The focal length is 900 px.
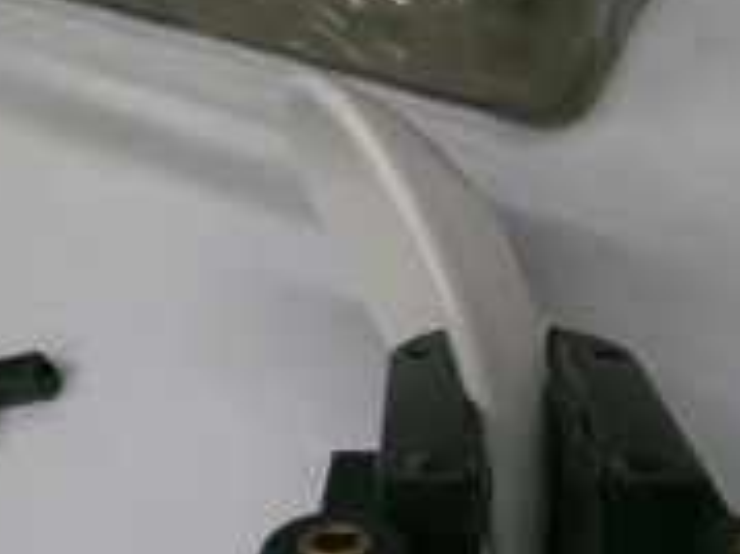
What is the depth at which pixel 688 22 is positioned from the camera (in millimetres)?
154

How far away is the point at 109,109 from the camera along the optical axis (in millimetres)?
170

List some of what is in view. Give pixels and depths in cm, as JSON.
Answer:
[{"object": "white spoon", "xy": [427, 229], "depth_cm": 9.6}]

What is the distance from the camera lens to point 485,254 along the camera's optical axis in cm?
9.8

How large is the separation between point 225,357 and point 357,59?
0.187 feet

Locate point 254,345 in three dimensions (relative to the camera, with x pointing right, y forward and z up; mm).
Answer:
(-17, 135, -10)

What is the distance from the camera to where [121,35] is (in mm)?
180

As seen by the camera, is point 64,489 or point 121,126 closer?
point 64,489

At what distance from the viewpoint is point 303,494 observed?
0.12 m

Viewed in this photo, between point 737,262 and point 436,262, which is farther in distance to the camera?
point 737,262

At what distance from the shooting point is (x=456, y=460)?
0.240 feet

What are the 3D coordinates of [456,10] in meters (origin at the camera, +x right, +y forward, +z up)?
(0.013, 0.135, 0.039)

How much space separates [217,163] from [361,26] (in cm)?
3.4

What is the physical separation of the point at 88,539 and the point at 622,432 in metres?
0.08

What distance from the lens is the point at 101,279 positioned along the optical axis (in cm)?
14.8

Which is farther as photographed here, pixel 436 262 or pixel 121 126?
pixel 121 126

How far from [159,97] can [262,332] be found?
5.8cm

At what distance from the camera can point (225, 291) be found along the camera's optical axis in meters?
0.14
